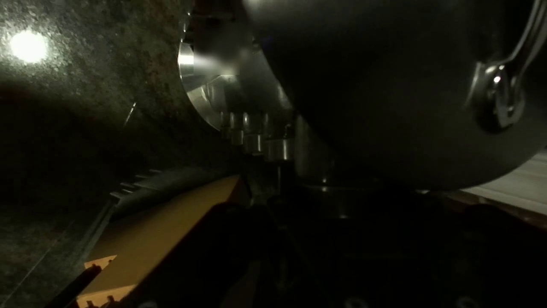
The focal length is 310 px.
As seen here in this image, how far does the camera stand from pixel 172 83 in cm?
39.7

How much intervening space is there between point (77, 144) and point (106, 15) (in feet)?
0.506

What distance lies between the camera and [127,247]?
291 mm

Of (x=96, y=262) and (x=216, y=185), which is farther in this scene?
(x=216, y=185)

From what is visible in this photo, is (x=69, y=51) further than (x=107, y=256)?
Yes

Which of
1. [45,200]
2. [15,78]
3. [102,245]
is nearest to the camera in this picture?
[102,245]

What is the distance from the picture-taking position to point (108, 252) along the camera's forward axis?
293 mm

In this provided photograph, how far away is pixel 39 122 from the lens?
35.9 centimetres

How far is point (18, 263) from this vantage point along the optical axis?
372 millimetres

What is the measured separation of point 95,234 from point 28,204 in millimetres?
79

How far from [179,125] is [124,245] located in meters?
0.165

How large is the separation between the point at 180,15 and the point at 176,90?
0.092 meters

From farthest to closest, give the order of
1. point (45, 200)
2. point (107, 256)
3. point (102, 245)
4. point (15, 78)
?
point (45, 200) > point (15, 78) > point (102, 245) > point (107, 256)

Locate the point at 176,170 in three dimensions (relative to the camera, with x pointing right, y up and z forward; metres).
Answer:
(-0.130, -0.020, 0.413)

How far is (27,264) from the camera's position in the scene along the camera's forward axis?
0.375 meters

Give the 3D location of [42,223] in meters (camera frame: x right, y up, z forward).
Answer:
(-0.277, -0.081, 0.374)

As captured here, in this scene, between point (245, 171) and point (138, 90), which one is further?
point (245, 171)

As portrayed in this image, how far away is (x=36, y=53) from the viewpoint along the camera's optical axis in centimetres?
34.9

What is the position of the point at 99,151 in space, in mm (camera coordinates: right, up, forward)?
(-214, 5, 382)

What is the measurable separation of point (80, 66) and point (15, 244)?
0.221m

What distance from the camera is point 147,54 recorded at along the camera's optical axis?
0.384m

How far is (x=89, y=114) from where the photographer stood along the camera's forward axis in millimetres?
373

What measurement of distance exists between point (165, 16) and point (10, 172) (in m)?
0.253
